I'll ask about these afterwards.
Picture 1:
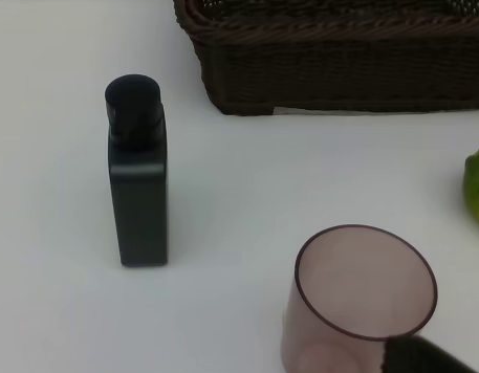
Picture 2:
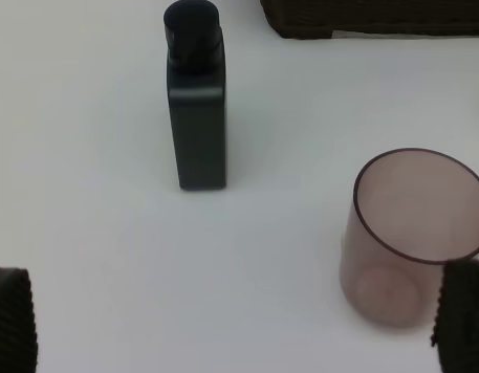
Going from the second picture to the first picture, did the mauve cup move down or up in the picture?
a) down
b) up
a
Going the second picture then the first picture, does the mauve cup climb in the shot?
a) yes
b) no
b
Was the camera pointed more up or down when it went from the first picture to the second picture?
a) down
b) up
a
